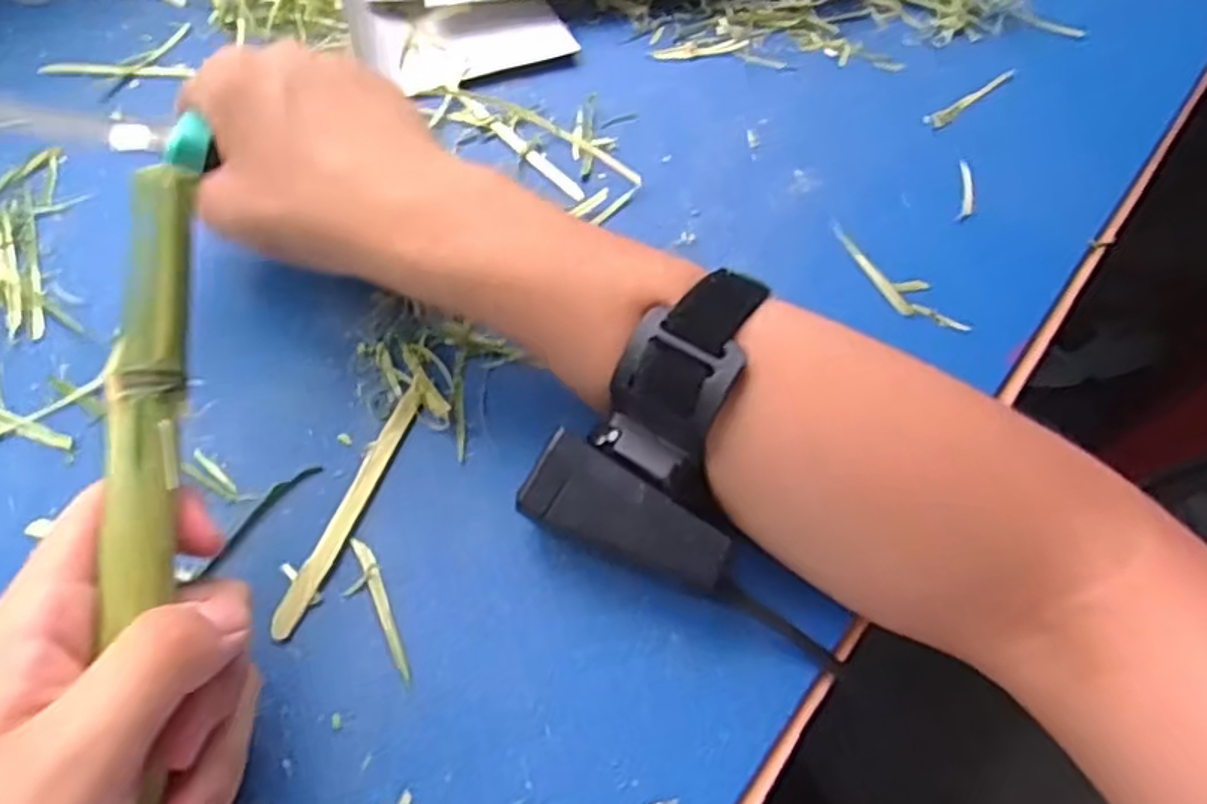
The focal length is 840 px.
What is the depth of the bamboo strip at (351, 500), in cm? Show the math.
Endpoints: (419, 381), (274, 642)
True size ≈ 10.9 cm
Size in pixels = √((419 − 274)² + (642 − 381)²) = 299 px
Depth = focal length × true size ÷ size in pixels = 840 × 10.9 ÷ 299 = 30.6 cm
